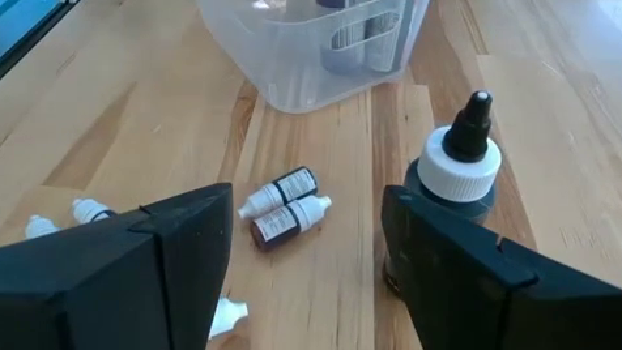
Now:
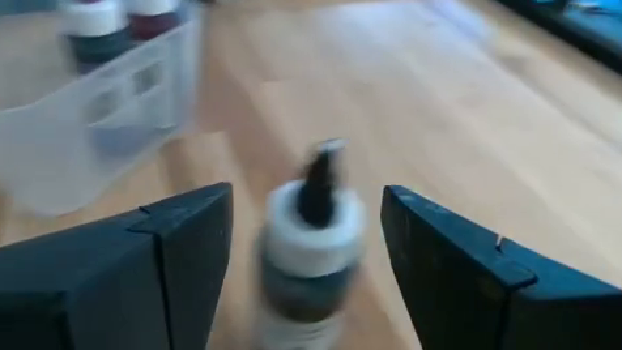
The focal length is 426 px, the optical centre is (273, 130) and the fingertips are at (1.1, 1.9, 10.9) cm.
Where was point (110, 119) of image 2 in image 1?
[342, 52]
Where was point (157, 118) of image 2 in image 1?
[376, 61]
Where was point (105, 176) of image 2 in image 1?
[326, 97]
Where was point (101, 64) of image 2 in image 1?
[340, 8]
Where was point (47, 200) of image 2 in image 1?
[282, 101]
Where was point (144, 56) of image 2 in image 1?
[378, 7]
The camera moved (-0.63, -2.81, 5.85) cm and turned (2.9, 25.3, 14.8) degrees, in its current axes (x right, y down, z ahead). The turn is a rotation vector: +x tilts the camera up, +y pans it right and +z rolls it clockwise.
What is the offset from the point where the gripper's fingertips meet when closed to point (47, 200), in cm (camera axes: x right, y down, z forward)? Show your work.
Match in image 1: (282, 101)
Lens distortion: small
Corrected for the turn = (282, 101) rotated by (-2.9, -25.3, -14.8) degrees = (79, 146)
Disparity in y = 146 − 200 = -54 px
Pixels from centre = 146 − 130 = 16 px
Depth = (focal length × move down − pixels from centre × move ahead) ÷ disparity = (426 × (-2.81) − 16 × 5.85) ÷ (-54) = (-1197.06 − 93.6) ÷ (-54) = -1290.66 ÷ (-54) = 23.9 cm
Right of the camera = (x − centre x) × depth ÷ focal length = (47 − 273) × 23.9 ÷ 426 = -12.7 cm
Down from the camera = (y − centre y) × depth ÷ focal length = (200 − 130) × 23.9 ÷ 426 = 3.9 cm
From the fingertips = (right, down, depth) − fingertips = (-12.7, 3.9, 23.9) − (1.1, 1.9, 10.9) = (-13.8, 2.0, 13.0) cm
Between the fingers? no
